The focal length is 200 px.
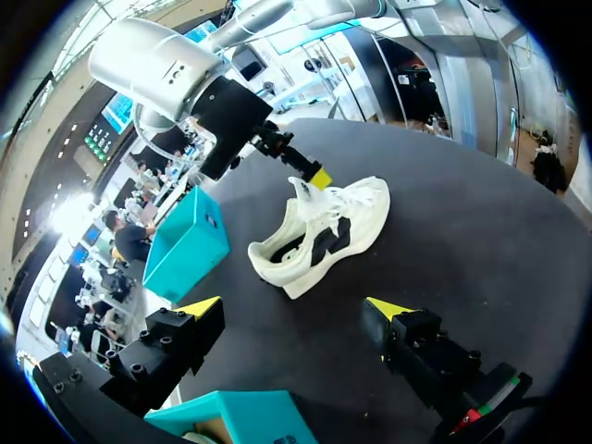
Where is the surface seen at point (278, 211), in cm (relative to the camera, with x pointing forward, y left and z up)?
(54.6, 4.3, 4.3)

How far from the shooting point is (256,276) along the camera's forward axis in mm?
436

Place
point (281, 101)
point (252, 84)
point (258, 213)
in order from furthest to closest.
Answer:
point (252, 84) → point (281, 101) → point (258, 213)

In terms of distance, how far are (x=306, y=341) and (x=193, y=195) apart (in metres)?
0.737

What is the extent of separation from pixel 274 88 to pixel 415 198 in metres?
5.712

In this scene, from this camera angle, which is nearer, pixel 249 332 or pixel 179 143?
pixel 249 332

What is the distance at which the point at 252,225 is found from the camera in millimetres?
574

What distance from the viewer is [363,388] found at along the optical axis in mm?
190

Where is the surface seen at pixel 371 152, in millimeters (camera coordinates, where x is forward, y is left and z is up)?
(491, -216, 209)

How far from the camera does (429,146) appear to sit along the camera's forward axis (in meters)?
0.383

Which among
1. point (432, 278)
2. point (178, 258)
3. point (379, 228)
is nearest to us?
point (432, 278)

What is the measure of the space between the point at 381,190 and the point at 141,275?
2058mm

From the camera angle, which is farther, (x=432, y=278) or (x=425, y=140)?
(x=425, y=140)

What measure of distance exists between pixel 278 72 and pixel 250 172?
4.968 m

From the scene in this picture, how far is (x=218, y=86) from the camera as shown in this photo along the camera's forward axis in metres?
0.157

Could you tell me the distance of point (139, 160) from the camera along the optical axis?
5002 millimetres

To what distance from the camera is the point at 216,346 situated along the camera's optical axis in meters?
0.361

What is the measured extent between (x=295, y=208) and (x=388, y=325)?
275 mm

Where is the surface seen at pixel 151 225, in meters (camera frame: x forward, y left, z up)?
(1.843, 1.666, 0.016)

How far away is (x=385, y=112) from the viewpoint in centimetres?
172.5

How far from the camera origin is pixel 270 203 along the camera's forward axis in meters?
0.596

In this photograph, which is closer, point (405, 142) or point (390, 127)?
point (405, 142)

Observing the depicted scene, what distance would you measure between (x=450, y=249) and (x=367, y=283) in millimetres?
154
